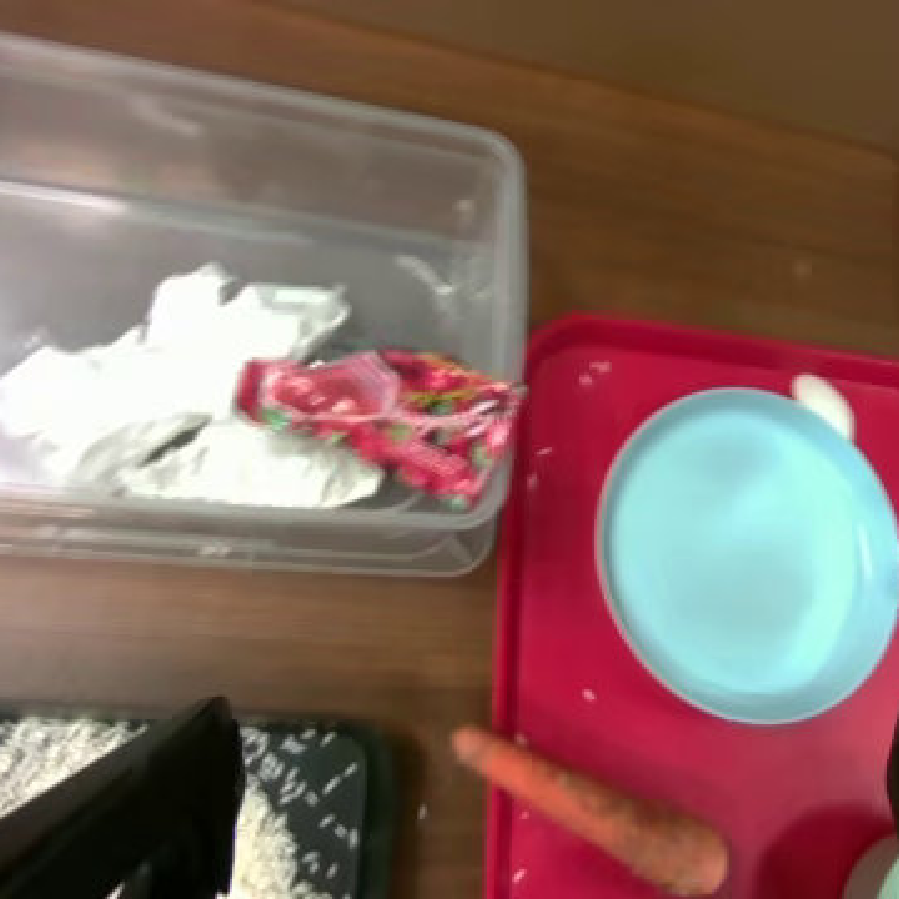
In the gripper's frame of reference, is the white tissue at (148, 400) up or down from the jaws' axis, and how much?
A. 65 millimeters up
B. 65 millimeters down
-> B
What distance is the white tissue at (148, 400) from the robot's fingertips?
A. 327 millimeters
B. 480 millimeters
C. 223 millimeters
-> A
